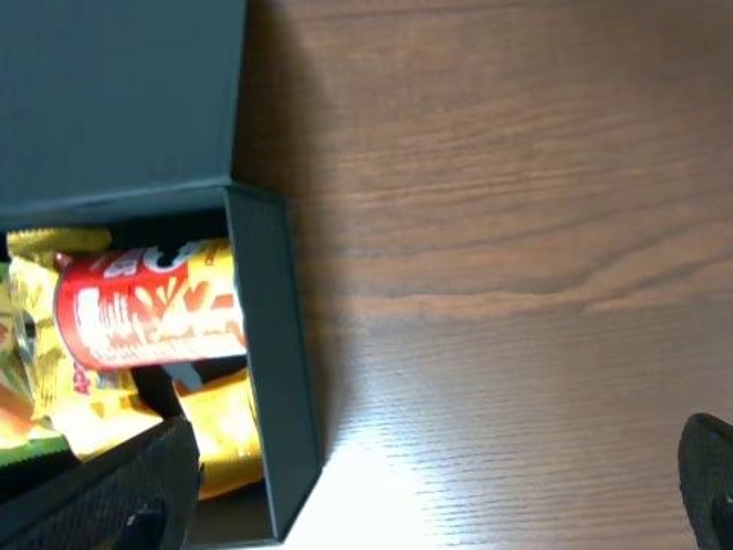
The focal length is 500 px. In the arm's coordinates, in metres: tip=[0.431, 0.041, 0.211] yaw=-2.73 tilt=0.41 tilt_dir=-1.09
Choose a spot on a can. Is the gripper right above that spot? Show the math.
Can: pixel (148, 312)
Where the gripper would land: (443, 322)
Gap right in the image: about -0.136 m
Gap up in the image: about 0.014 m
Image right, in the arm's axes = (cos(yaw), sin(yaw)) = (cos(-2.73), sin(-2.73)) = (-0.916, -0.400)
Image up, in the arm's axes = (-sin(yaw), cos(yaw)) = (0.400, -0.916)
Move = gap right * image right + gap up * image up = -0.136 * (-0.916, -0.400) + 0.014 * (0.400, -0.916) = (0.130, 0.042) m
New position = tip + move = (0.431, 0.041) + (0.130, 0.042) = (0.561, 0.083) m
Distance to move = sqrt(0.130^2 + 0.042^2) = 0.137 m
Lined up (within 0.02 m)? 0.137 >= 0.02, so no
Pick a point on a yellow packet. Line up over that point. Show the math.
Yellow packet: pixel (219, 405)
Where the gripper would land: (443, 322)
Gap right in the image: about -0.118 m
Gap up in the image: about -0.039 m
Image right, in the arm's axes = (cos(yaw), sin(yaw)) = (cos(-2.73), sin(-2.73)) = (-0.916, -0.400)
Image up, in the arm's axes = (-sin(yaw), cos(yaw)) = (0.400, -0.916)
Move = gap right * image right + gap up * image up = -0.118 * (-0.916, -0.400) + (-0.039) * (0.400, -0.916) = (0.092, 0.083) m
New position = tip + move = (0.431, 0.041) + (0.092, 0.083) = (0.523, 0.124) m
Distance to move = sqrt(0.092^2 + 0.083^2) = 0.124 m
Lined up to begin with (within 0.02 m)? 0.124 >= 0.02, so no
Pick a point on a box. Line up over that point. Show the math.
Box: pixel (93, 83)
Where the gripper would land: (443, 322)
Gap right in the image: about -0.180 m
Gap up in the image: about 0.129 m
Image right, in the arm's axes = (cos(yaw), sin(yaw)) = (cos(-2.73), sin(-2.73)) = (-0.916, -0.400)
Image up, in the arm's axes = (-sin(yaw), cos(yaw)) = (0.400, -0.916)
Move = gap right * image right + gap up * image up = -0.180 * (-0.916, -0.400) + 0.129 * (0.400, -0.916) = (0.216, -0.046) m
New position = tip + move = (0.431, 0.041) + (0.216, -0.046) = (0.647, -0.005) m
Distance to move = sqrt(0.216^2 + (-0.046)^2) = 0.221 m
Lined up to begin with (within 0.02 m)? 0.221 >= 0.02, so no
